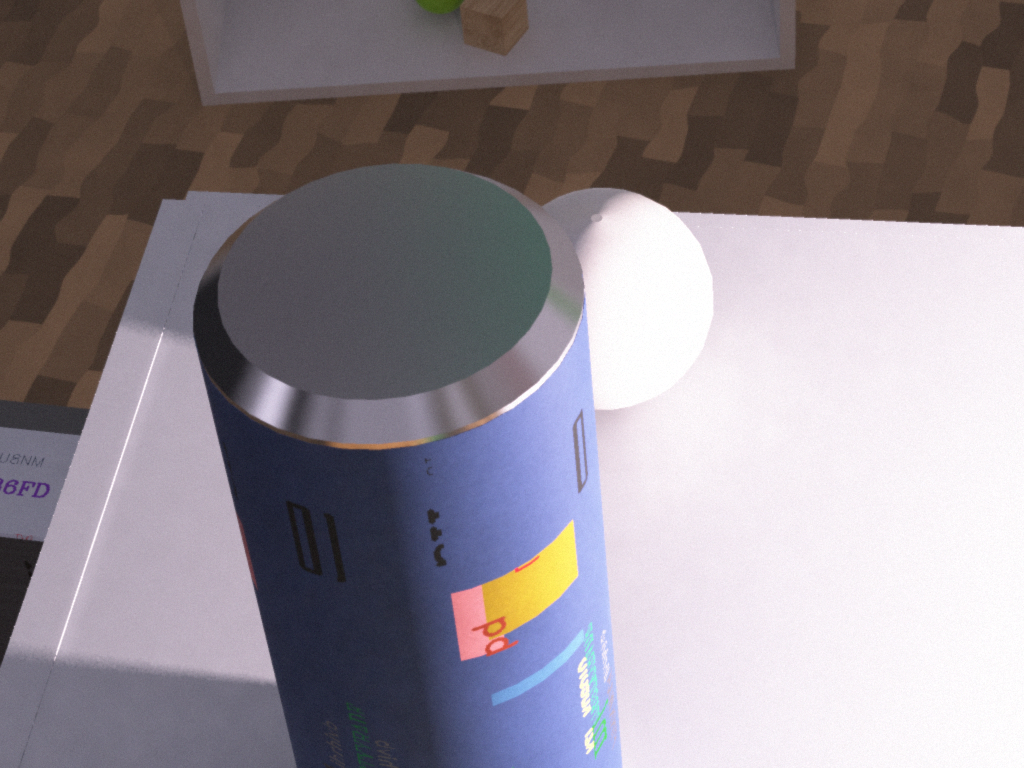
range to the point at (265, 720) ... 0.459 meters
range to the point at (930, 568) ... 0.471 meters
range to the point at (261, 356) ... 0.333 meters
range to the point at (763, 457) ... 0.492 meters
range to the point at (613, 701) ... 0.403 meters
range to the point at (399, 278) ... 0.341 meters
